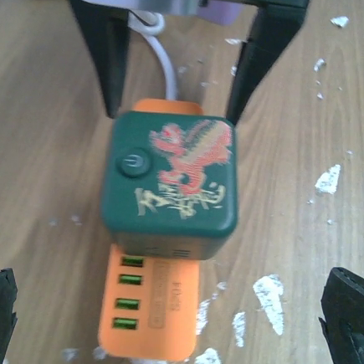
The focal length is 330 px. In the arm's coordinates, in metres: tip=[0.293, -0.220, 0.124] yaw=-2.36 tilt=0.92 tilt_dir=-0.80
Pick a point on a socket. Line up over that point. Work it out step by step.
Socket: at (150, 312)
Going straight down, the gripper lands at: (166, 313)
Offset right in the image ~ -0.008 m
Offset up in the image ~ 0.000 m
Image right, in the arm's axes = (cos(yaw), sin(yaw)) = (cos(-2.36), sin(-2.36)) = (-0.710, -0.704)
Image up, in the arm's axes = (-sin(yaw), cos(yaw)) = (0.704, -0.710)
Move = offset right * image right + offset up * image up = -0.008 * (-0.710, -0.704) + 0.000 * (0.704, -0.710) = (0.006, 0.006) m
Goal = tip + move = (0.293, -0.220) + (0.006, 0.006) = (0.299, -0.214) m
Distance to move = sqrt(0.006**2 + 0.006**2) = 0.008 m
Lined up before moving (within 0.02 m)? 0.008 < 0.02, so yes
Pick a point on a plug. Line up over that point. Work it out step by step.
Plug: at (173, 183)
Going straight down, the gripper lands at: (166, 313)
Offset right in the image ~ 0.003 m
Offset up in the image ~ 0.045 m
Image right, in the arm's axes = (cos(yaw), sin(yaw)) = (cos(-2.36), sin(-2.36)) = (-0.710, -0.704)
Image up, in the arm's axes = (-sin(yaw), cos(yaw)) = (0.704, -0.710)
Move = offset right * image right + offset up * image up = 0.003 * (-0.710, -0.704) + 0.045 * (0.704, -0.710) = (0.030, -0.034) m
Goal = tip + move = (0.293, -0.220) + (0.030, -0.034) = (0.323, -0.254) m
Distance to move = sqrt(0.030**2 + (-0.034)**2) = 0.045 m
Lined up before moving (within 0.02 m)? 0.045 >= 0.02, so no
